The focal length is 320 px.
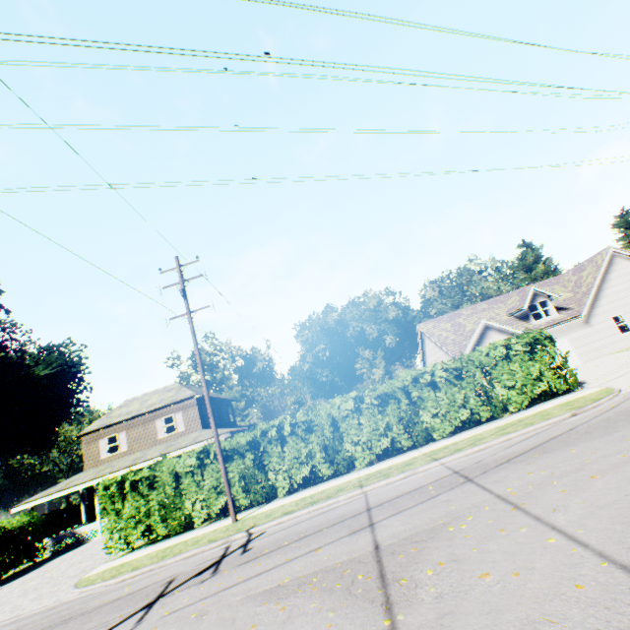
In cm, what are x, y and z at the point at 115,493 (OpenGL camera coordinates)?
(-884, -792, -1397)

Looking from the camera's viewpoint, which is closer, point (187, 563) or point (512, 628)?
point (512, 628)

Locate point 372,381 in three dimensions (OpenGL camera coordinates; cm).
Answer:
(699, -807, -3825)

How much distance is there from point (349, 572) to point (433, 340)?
24.3 metres

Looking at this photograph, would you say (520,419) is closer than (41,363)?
Yes

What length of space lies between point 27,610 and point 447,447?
15.2 m

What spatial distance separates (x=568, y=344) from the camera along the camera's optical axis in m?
24.5

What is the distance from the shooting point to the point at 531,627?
320cm

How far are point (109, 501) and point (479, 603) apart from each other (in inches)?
625

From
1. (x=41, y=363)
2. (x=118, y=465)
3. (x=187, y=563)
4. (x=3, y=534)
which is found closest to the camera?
(x=187, y=563)

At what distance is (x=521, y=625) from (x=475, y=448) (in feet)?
26.3

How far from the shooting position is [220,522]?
1294 centimetres

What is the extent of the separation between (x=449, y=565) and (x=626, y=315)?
30303 mm

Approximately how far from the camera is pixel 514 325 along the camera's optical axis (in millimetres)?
26000

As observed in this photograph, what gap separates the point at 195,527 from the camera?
1432cm

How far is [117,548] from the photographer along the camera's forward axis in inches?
517

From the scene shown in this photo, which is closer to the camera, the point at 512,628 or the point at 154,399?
the point at 512,628

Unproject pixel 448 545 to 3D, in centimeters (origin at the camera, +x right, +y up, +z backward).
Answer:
(223, -387, -528)

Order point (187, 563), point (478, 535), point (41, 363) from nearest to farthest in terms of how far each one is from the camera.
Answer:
point (478, 535) → point (187, 563) → point (41, 363)

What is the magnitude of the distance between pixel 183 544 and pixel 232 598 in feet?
22.0

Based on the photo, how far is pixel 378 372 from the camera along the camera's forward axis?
122ft

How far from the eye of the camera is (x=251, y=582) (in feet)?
21.5

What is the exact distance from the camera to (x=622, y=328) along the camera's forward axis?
106 ft
